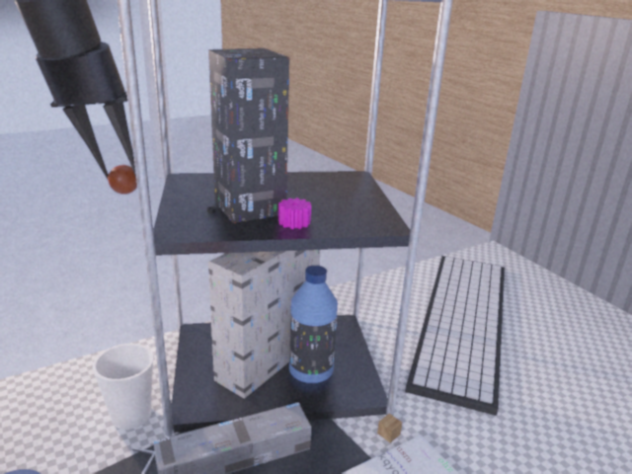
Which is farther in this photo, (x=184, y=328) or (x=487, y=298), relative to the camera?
(x=487, y=298)

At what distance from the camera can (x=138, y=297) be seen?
2.35m

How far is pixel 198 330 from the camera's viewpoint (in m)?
0.88

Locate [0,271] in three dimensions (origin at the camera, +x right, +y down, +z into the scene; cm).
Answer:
(-145.6, 15.7, 249.4)

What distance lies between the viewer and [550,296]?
1.05 meters

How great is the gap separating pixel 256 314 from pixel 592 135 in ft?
2.35

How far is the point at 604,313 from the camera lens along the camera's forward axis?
1.00 m

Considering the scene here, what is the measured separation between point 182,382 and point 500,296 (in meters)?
0.60

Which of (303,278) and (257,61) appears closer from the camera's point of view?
(257,61)

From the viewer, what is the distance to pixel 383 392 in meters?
0.77

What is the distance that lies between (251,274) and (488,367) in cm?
40.7

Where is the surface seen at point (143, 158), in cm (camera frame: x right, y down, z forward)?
(-17.0, -7.8, 53.5)

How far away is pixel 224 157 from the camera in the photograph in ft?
2.04

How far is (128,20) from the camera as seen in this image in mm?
477

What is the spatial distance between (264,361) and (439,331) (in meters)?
0.31

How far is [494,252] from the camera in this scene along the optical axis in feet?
3.96

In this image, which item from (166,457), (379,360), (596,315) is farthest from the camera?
(596,315)
